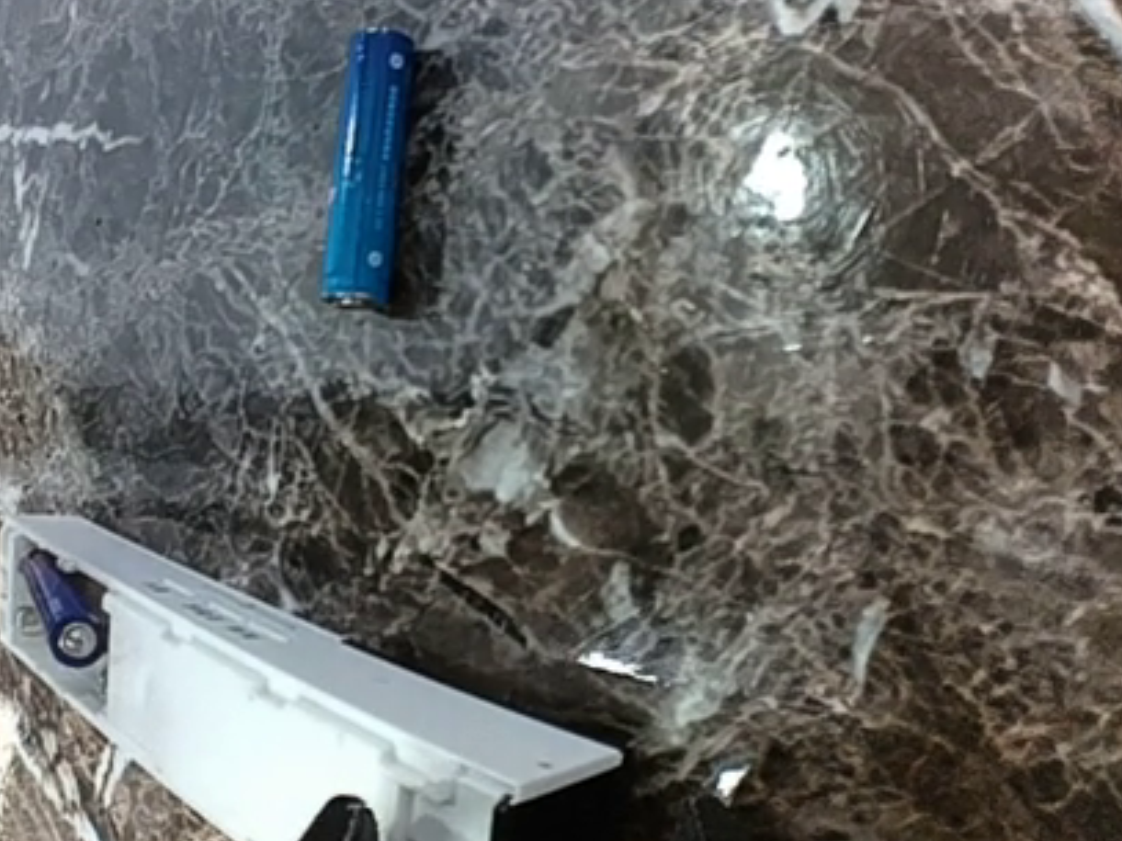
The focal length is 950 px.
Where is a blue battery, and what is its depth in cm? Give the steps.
Location: (379, 62)
Opposite edges: (354, 307), (384, 30)
Apparent span = sqrt((384 - 354)**2 + (307 - 30)**2) = 279 px
Physical span ~ 4.3 cm
Depth = focal length * physical span / apparent span = 950 * 4.3 / 279 = 14.6 cm
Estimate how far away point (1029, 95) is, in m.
0.08
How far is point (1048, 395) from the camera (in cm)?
8.0
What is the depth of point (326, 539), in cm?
14.3
